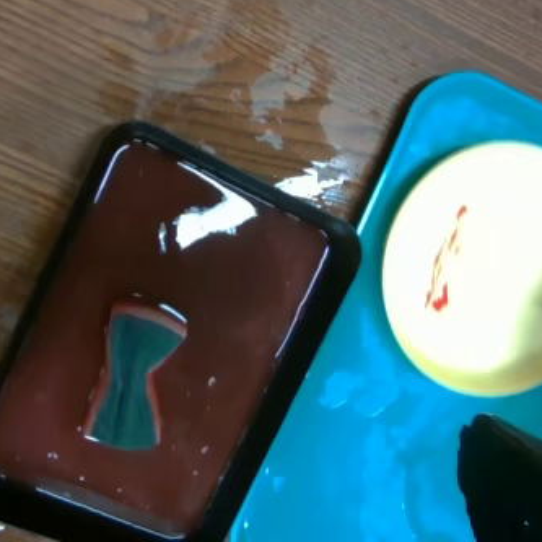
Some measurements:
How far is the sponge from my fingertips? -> about 28.6cm
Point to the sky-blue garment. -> not in this picture
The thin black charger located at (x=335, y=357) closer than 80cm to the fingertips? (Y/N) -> no thin black charger in view
